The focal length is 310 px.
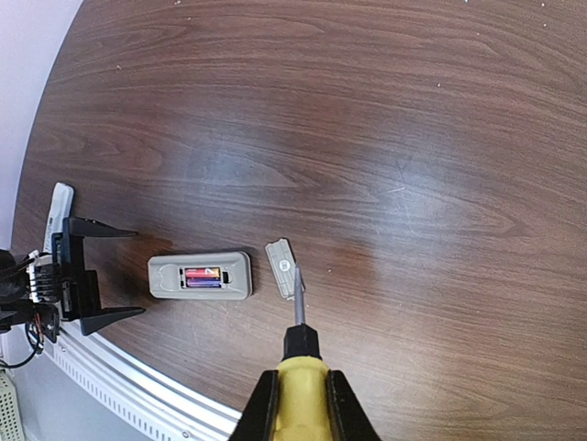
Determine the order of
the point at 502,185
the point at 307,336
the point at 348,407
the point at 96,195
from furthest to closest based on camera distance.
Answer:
the point at 96,195 → the point at 502,185 → the point at 307,336 → the point at 348,407

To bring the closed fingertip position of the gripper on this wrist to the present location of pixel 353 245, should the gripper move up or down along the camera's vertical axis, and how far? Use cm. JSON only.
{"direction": "up", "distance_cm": 2.8}

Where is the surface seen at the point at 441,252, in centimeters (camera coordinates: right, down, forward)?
(13.6, 3.2, 27.3)

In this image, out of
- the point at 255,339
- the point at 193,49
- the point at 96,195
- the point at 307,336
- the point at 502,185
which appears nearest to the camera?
the point at 307,336

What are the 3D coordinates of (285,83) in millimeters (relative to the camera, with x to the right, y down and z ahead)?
(-14, -151, 326)

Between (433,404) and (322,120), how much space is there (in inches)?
12.54

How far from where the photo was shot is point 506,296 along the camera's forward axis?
251mm

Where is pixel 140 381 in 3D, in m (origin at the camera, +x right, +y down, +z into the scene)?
(-0.219, 0.227, 0.355)

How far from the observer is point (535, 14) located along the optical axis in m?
0.249

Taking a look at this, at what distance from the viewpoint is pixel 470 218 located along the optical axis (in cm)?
26.7

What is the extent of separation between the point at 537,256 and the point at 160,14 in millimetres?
607

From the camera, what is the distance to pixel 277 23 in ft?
1.099

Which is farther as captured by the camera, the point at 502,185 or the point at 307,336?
the point at 502,185

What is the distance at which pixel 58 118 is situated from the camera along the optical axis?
45.0 cm

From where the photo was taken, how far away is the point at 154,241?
359mm

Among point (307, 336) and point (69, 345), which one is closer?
point (307, 336)

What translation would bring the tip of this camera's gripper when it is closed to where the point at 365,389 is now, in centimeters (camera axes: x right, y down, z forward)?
(6.8, 12.0, 19.0)

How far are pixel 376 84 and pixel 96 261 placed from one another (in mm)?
438

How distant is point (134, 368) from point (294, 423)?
1.336ft

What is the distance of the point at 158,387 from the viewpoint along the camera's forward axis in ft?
1.138

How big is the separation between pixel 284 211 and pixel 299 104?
11.7 cm

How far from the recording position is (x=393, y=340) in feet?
0.914

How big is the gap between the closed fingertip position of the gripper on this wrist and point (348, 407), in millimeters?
27

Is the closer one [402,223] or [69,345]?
[402,223]

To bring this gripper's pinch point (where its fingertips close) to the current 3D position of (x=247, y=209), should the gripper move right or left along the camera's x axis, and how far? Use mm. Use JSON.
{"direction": "left", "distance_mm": 55}

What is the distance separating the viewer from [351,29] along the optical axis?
1.016ft

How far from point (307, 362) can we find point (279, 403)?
0.019 m
